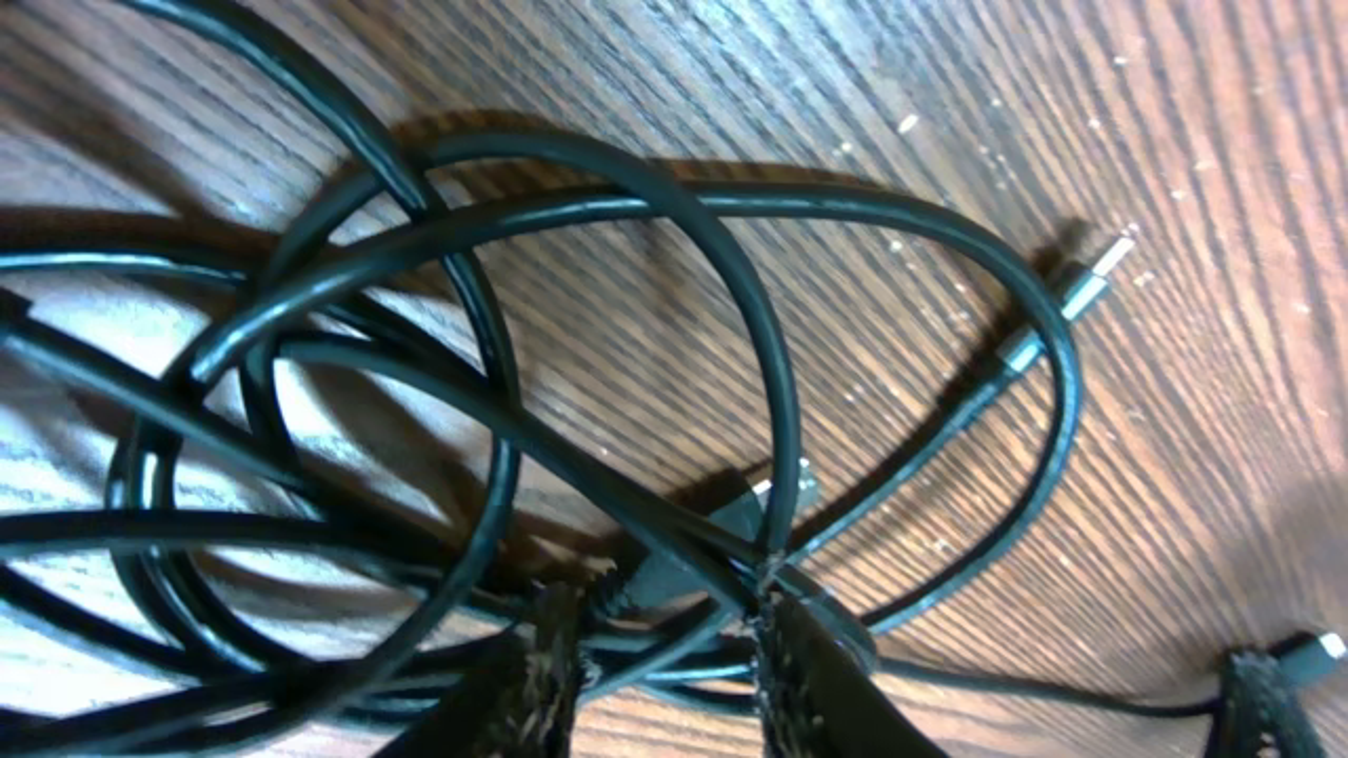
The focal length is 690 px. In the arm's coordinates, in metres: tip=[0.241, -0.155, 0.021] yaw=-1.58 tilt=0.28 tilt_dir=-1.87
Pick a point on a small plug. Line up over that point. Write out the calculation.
Small plug: at (1079, 283)
Where the gripper would land: (620, 472)
Gap right in the image: about 0.086 m
Gap up in the image: about 0.030 m
Image right, in the arm's axes = (cos(yaw), sin(yaw)) = (cos(-1.58), sin(-1.58)) = (-0.009, -1.000)
Image up, in the arm's axes = (-sin(yaw), cos(yaw)) = (1.000, -0.009)
Move = gap right * image right + gap up * image up = 0.086 * (-0.009, -1.000) + 0.030 * (1.000, -0.009) = (0.029, -0.086) m
Goal = tip + move = (0.241, -0.155) + (0.029, -0.086) = (0.270, -0.241) m
Distance to move = sqrt(0.029^2 + (-0.086)^2) = 0.091 m
Lined up to begin with (within 0.02 m)? 0.091 >= 0.02, so no
